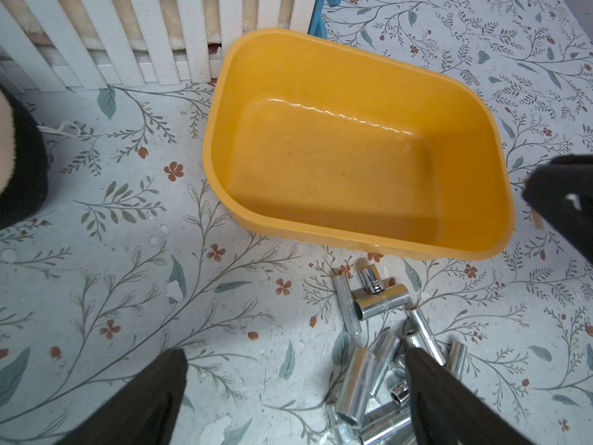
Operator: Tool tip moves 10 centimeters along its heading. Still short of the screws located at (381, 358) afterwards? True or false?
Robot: false
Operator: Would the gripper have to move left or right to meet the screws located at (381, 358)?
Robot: right
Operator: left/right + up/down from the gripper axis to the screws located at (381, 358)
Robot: 6.5 centimeters right, 9.8 centimeters down
